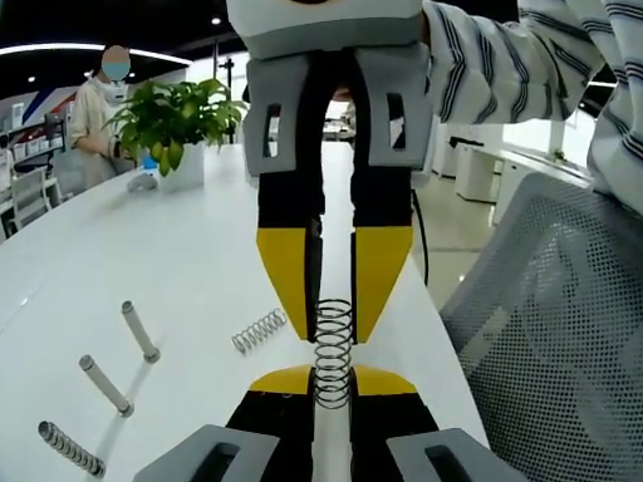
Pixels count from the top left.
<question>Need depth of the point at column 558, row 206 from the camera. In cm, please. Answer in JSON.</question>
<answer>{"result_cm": 15.3}</answer>
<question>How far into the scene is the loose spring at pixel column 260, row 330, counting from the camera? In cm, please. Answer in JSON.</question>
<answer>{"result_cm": 21.9}</answer>
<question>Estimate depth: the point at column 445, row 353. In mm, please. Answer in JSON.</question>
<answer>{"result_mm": 195}</answer>
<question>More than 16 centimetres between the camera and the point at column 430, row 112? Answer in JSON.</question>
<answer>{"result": false}</answer>
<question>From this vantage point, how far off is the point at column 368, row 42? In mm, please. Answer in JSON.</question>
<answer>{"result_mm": 91}</answer>
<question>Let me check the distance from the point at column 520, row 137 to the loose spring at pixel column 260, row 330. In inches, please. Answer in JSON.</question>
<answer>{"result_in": 190.7}</answer>
